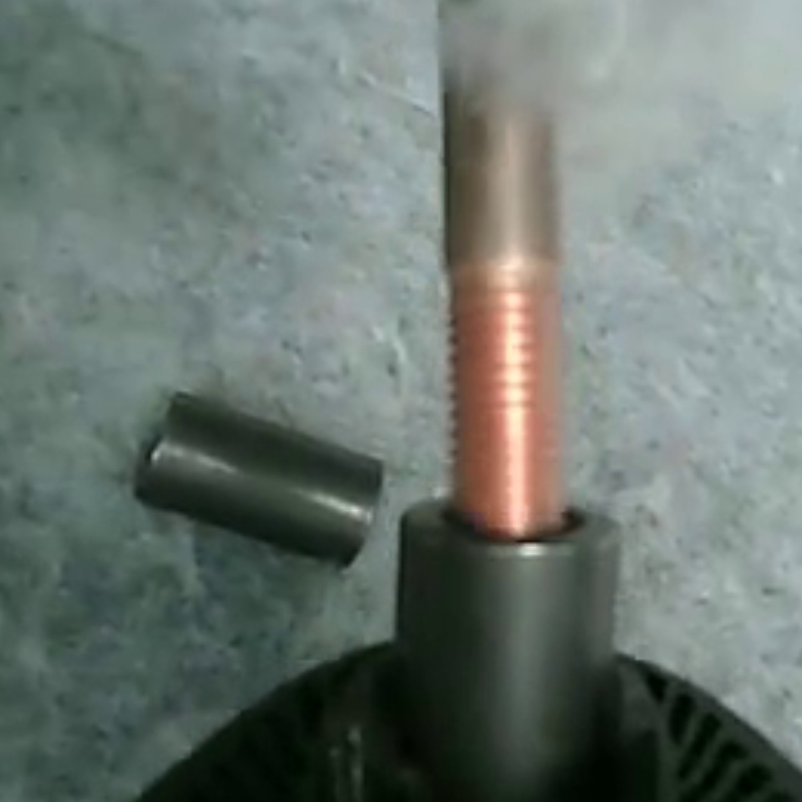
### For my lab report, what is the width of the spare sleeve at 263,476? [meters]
0.017 m

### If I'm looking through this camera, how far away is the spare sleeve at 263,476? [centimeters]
20.3 cm

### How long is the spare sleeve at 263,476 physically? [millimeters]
34 mm

